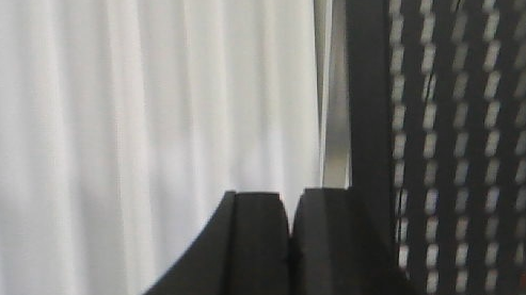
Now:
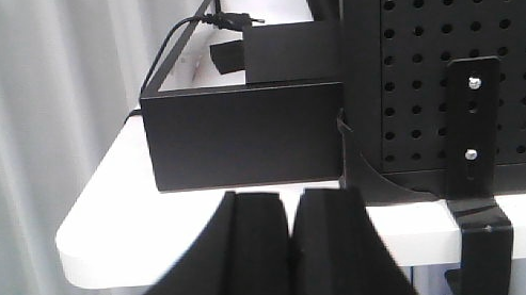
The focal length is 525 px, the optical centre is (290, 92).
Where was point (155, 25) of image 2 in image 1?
[164, 230]
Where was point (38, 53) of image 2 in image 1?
[45, 253]
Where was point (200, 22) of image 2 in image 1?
out of view
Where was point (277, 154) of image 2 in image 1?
out of view
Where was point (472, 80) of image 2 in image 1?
out of view
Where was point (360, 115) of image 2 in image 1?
out of view
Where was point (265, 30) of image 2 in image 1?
out of view
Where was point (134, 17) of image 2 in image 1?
[145, 223]
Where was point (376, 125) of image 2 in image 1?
out of view
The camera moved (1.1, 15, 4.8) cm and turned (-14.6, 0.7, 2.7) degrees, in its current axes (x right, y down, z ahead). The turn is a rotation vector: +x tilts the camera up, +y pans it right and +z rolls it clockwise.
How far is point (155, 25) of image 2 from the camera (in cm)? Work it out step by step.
Same point in image 1: (164, 230)
Lens distortion: small
With the camera's turn undone = (164, 230) rotated by (14.6, -0.7, -2.7) degrees = (165, 99)
Parallax in y = 99 - 25 = 74 px
Pixels from centre = 99 - 92 = 7 px
Depth = (focal length × move down - pixels from centre × move ahead) / parallax = (525 × 15 - 7 × 4.8) / 74 = (7875 - 33.6) / 74 = 7841.4 / 74 = 106.0 cm
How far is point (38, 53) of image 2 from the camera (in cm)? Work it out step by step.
Same point in image 1: (45, 253)
Lens distortion: small
With the camera's turn undone = (45, 253) rotated by (14.6, -0.7, -2.7) degrees = (53, 126)
Parallax in y = 126 - 53 = 73 px
Pixels from centre = 126 - 92 = 34 px
Depth = (focal length × move down - pixels from centre × move ahead) / parallax = (525 × 15 - 34 × 4.8) / 73 = (7875 - 163.2) / 73 = 7711.8 / 73 = 105.6 cm
